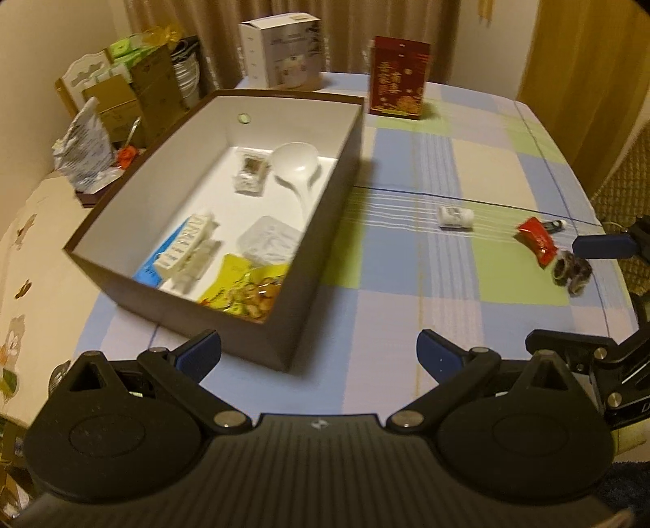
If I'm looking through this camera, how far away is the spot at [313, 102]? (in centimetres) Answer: The spot at [313, 102] sits about 40.4 cm away.
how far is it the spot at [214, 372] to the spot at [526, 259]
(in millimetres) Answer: Roughly 418 mm.
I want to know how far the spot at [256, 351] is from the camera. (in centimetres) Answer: I'd say 24.8 cm.
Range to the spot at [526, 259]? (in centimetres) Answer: Somewhere near 35.2 cm.
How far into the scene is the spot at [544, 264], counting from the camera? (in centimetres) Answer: It's about 33.6 cm away.
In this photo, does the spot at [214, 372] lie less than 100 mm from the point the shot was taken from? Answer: Nope
